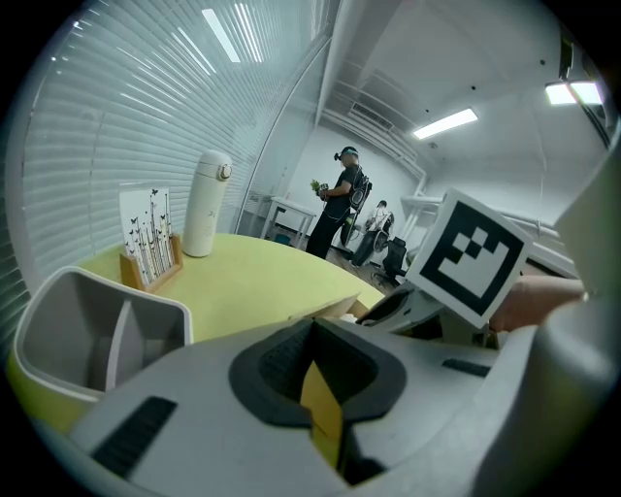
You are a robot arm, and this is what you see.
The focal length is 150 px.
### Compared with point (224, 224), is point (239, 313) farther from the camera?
No

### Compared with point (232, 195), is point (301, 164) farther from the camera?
Yes

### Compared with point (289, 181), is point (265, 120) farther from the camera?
No

